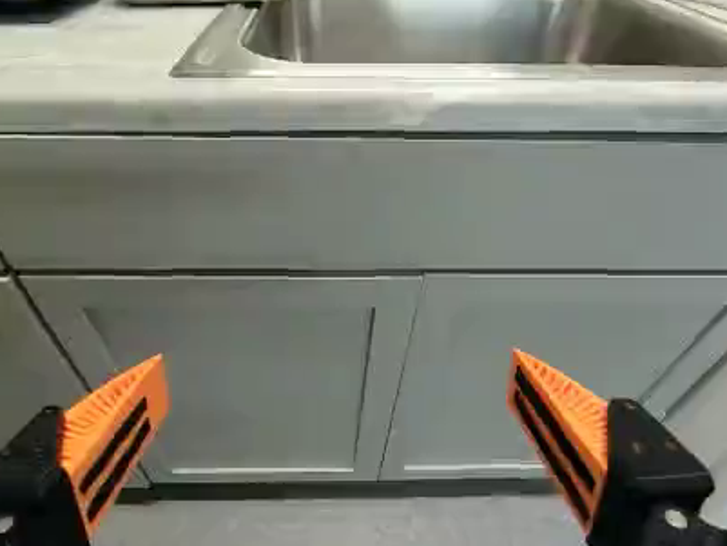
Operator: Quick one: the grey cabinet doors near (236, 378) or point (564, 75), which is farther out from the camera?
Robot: The grey cabinet doors near (236, 378).
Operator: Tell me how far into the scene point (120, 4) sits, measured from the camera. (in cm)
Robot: 53.3 cm.
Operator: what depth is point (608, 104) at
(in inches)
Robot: 14.8 in.
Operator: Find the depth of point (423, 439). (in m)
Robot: 0.811 m.
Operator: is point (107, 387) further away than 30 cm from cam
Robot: No.
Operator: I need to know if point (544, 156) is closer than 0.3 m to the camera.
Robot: No.
